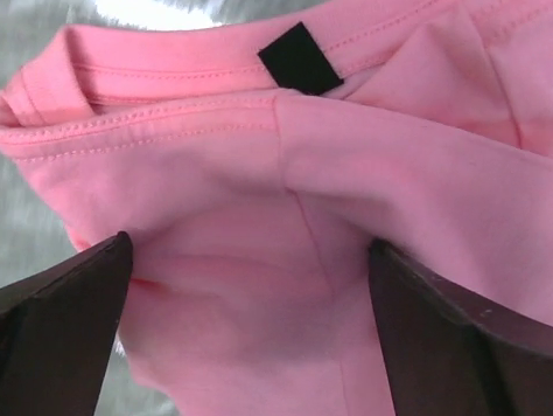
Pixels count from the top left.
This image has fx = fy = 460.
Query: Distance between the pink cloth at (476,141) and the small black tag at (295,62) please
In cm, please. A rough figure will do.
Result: 6
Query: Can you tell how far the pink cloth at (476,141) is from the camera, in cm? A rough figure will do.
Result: 13
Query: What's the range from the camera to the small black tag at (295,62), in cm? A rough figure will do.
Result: 13
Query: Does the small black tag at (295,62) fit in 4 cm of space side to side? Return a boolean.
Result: true
